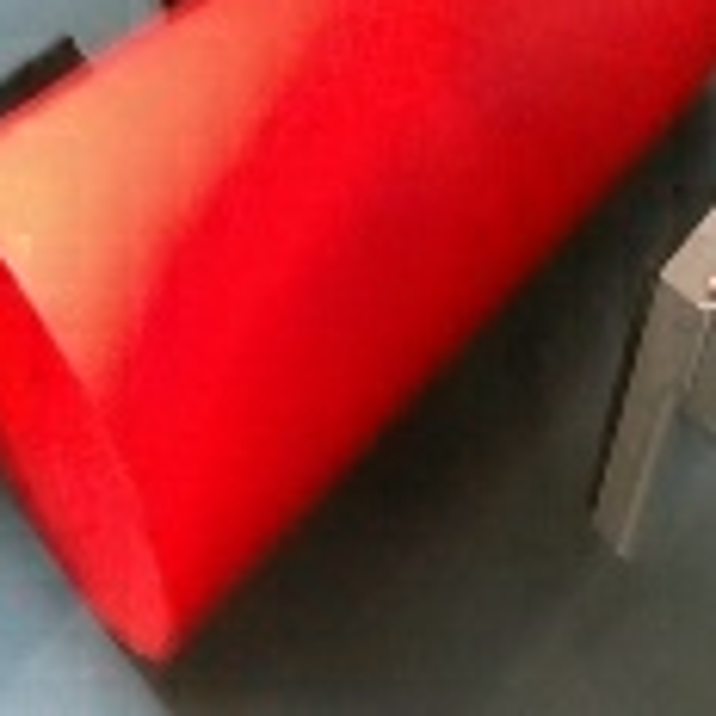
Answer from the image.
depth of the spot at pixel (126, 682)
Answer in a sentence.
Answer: Measured from the camera, the spot at pixel (126, 682) is 126mm away.
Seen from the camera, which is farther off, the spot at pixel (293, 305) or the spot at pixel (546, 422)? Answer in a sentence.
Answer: Of the spot at pixel (293, 305) and the spot at pixel (546, 422), the one farther from the camera is the spot at pixel (546, 422).
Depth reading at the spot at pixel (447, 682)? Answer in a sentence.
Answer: In camera coordinates, the spot at pixel (447, 682) has a depth of 128mm.
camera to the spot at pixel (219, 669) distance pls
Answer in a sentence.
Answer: In this image, the depth of the spot at pixel (219, 669) is roughly 127mm.
